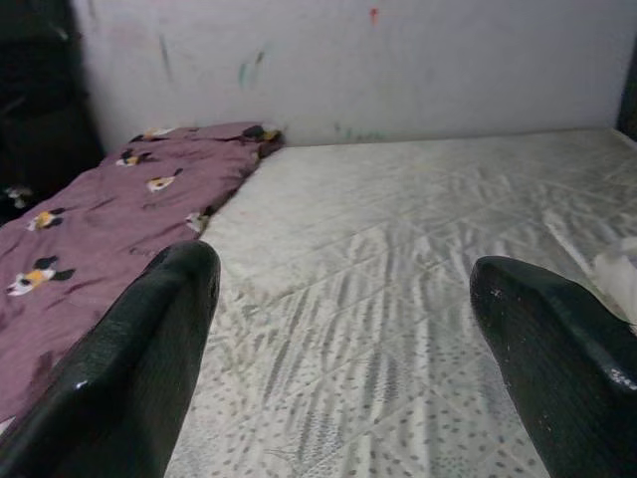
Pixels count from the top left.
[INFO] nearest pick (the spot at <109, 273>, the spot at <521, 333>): the spot at <521, 333>
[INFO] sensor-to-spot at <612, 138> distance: 112.4 centimeters
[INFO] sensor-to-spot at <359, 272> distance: 75.0 centimeters
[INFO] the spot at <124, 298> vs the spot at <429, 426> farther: the spot at <429, 426>
